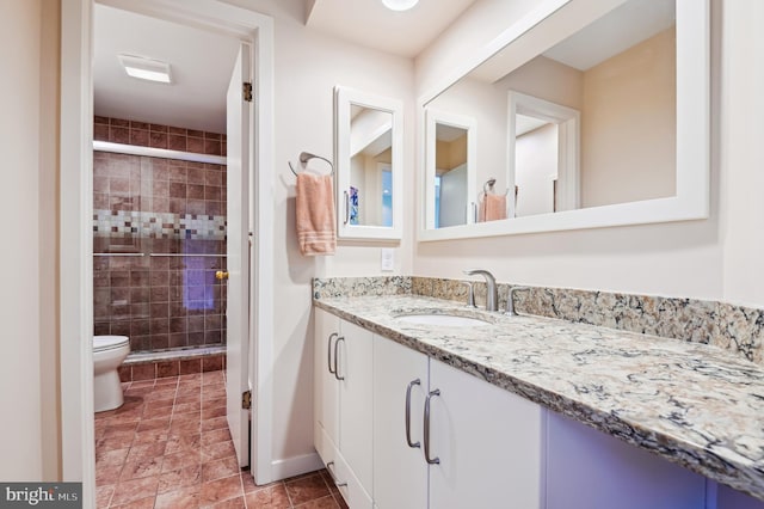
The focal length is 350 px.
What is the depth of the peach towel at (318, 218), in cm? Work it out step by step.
Endpoints: (313, 172), (316, 255)
True span ≈ 37.3 cm
Span in pixels = √((316 − 313)² + (255 − 172)²) = 83 px
Distance from the camera = focal length × true span ÷ span in pixels = 350 × 37.3 ÷ 83 = 157.3 cm
